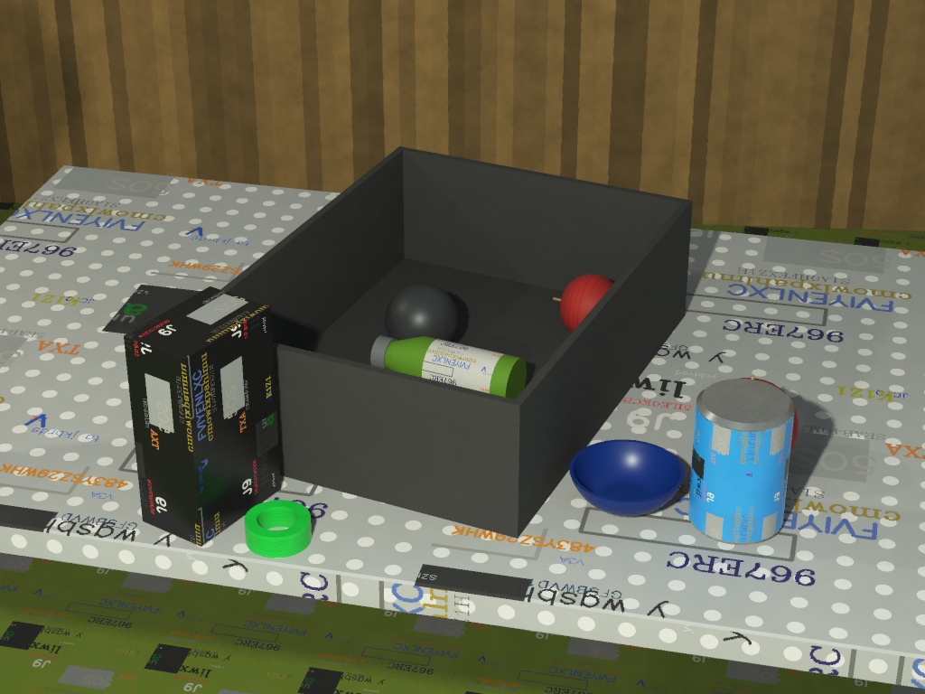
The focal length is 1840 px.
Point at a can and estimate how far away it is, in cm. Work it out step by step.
Pixel: (740, 461)
Edge pixels: (733, 544), (747, 378)
Apparent size = sqrt((747 - 733)^2 + (544 - 378)^2) = 167 px
Physical size ≈ 12.8 cm
Distance from the camera = focal length * physical size / apparent size = 1840 * 12.8 / 167 = 141.0 cm
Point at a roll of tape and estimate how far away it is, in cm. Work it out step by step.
Pixel: (277, 539)
Edge pixels: (244, 531), (310, 526)
Apparent size = sqrt((310 - 244)^2 + (531 - 526)^2) = 66 px
Physical size ≈ 5.0 cm
Distance from the camera = focal length * physical size / apparent size = 1840 * 5.0 / 66 = 139.4 cm
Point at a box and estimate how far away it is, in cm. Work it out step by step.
Pixel: (204, 413)
Edge pixels: (195, 294), (209, 540)
Apparent size = sqrt((209 - 195)^2 + (540 - 294)^2) = 246 px
Physical size ≈ 19.0 cm
Distance from the camera = focal length * physical size / apparent size = 1840 * 19.0 / 246 = 142.1 cm
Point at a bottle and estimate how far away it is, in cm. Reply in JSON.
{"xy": [452, 364], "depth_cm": 157.8}
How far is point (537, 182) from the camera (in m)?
1.736
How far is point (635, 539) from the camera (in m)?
1.424
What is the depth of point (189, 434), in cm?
136.5
